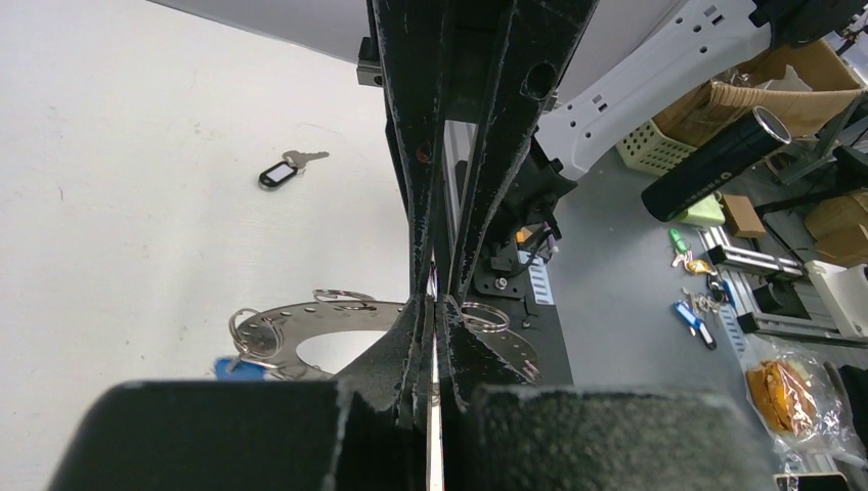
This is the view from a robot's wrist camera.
1. camera to the black tube at column 754, row 135 distance pls
Measure in inches. Round it. Number only.
24
2. Before I pick it up, is the black tube at column 754, row 135 wider than 1.4 inches?
Yes.
